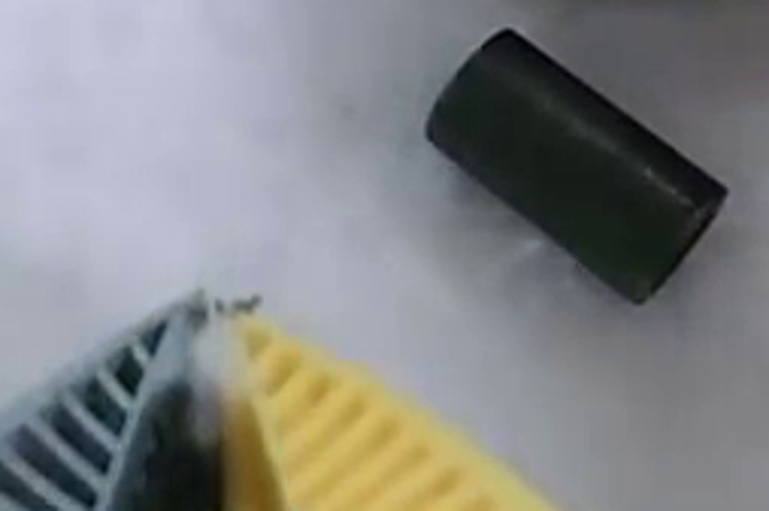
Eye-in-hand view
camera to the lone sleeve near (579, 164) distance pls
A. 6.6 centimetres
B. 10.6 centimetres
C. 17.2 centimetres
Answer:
C
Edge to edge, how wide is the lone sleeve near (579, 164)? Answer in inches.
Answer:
0.7 inches
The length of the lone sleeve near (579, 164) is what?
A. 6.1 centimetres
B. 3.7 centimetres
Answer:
B
